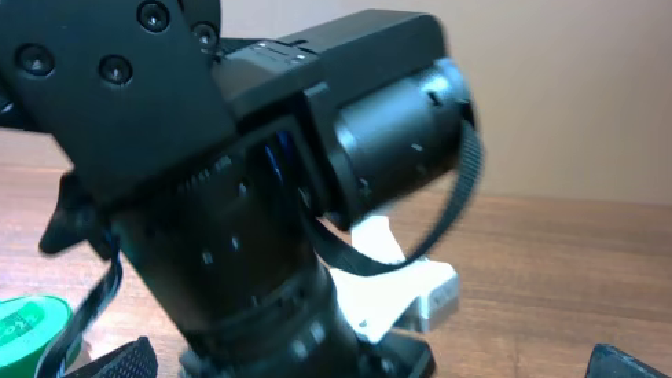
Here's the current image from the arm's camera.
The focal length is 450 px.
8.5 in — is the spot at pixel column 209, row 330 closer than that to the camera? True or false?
True

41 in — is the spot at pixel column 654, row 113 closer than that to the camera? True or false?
True

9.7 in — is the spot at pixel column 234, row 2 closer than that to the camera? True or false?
False

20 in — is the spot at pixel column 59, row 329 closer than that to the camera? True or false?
True

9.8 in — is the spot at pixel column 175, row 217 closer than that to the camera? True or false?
True

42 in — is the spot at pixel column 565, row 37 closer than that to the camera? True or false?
True

